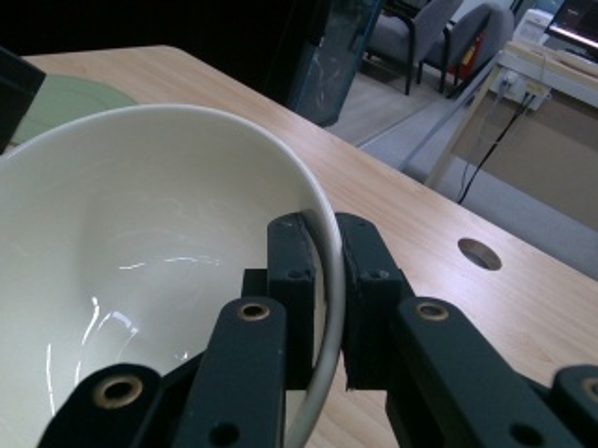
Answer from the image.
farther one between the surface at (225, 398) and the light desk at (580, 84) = the light desk at (580, 84)
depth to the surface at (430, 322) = 6.5 cm
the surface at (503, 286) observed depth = 40.9 cm
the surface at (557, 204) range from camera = 147.1 cm
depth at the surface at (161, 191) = 13.6 cm
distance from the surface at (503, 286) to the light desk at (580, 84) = 122.7 cm
